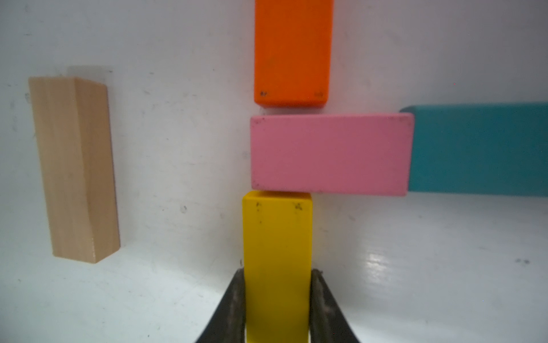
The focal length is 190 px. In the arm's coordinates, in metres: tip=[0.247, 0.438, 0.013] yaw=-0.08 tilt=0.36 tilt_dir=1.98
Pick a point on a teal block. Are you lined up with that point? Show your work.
Teal block: pixel (480, 149)
Going straight down, the gripper lands at: (283, 282)
Gap right in the picture ≈ 0.067 m
Gap up in the picture ≈ 0.063 m
Picture right, in the arm's axes = (cos(yaw), sin(yaw)) = (cos(-0.08), sin(-0.08)) = (0.997, -0.080)
Picture up, in the arm's axes = (-sin(yaw), cos(yaw)) = (0.080, 0.997)
Move = gap right · picture right + gap up · picture up = 0.067 · (0.997, -0.080) + 0.063 · (0.080, 0.997) = (0.072, 0.057) m
New position = tip + move = (0.247, 0.438) + (0.072, 0.057) = (0.319, 0.495) m
Length of the move = √(0.072² + 0.057²) = 0.092 m
Lined up (within 0.02 m)? 0.092 ≥ 0.02, so no
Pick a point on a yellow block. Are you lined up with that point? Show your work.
Yellow block: pixel (277, 235)
Going straight down, the gripper lands at: (283, 282)
Gap right in the picture ≈ -0.001 m
Gap up in the picture ≈ 0.028 m
Picture right, in the arm's axes = (cos(yaw), sin(yaw)) = (cos(-0.08), sin(-0.08)) = (0.997, -0.080)
Picture up, in the arm's axes = (-sin(yaw), cos(yaw)) = (0.080, 0.997)
Move = gap right · picture right + gap up · picture up = -0.001 · (0.997, -0.080) + 0.028 · (0.080, 0.997) = (0.001, 0.028) m
New position = tip + move = (0.247, 0.438) + (0.001, 0.028) = (0.248, 0.466) m
Length of the move = √(0.001² + 0.028²) = 0.028 m
Lined up (within 0.02 m)? 0.028 ≥ 0.02, so no
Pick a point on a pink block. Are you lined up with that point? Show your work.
Pink block: pixel (328, 155)
Going straight down, the gripper lands at: (283, 282)
Gap right in the picture ≈ 0.018 m
Gap up in the picture ≈ 0.060 m
Picture right, in the arm's axes = (cos(yaw), sin(yaw)) = (cos(-0.08), sin(-0.08)) = (0.997, -0.080)
Picture up, in the arm's axes = (-sin(yaw), cos(yaw)) = (0.080, 0.997)
Move = gap right · picture right + gap up · picture up = 0.018 · (0.997, -0.080) + 0.060 · (0.080, 0.997) = (0.023, 0.058) m
New position = tip + move = (0.247, 0.438) + (0.023, 0.058) = (0.270, 0.496) m
Length of the move = √(0.023² + 0.058²) = 0.062 m
Lined up (within 0.02 m)? 0.062 ≥ 0.02, so no
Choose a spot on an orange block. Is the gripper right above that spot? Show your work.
Orange block: pixel (291, 53)
Going straight down, the gripper lands at: (283, 282)
Gap right in the picture ≈ 0.004 m
Gap up in the picture ≈ 0.094 m
Picture right, in the arm's axes = (cos(yaw), sin(yaw)) = (cos(-0.08), sin(-0.08)) = (0.997, -0.080)
Picture up, in the arm's axes = (-sin(yaw), cos(yaw)) = (0.080, 0.997)
Move = gap right · picture right + gap up · picture up = 0.004 · (0.997, -0.080) + 0.094 · (0.080, 0.997) = (0.012, 0.093) m
New position = tip + move = (0.247, 0.438) + (0.012, 0.093) = (0.259, 0.531) m
Length of the move = √(0.012² + 0.093²) = 0.094 m
Lined up (within 0.02 m)? 0.094 ≥ 0.02, so no
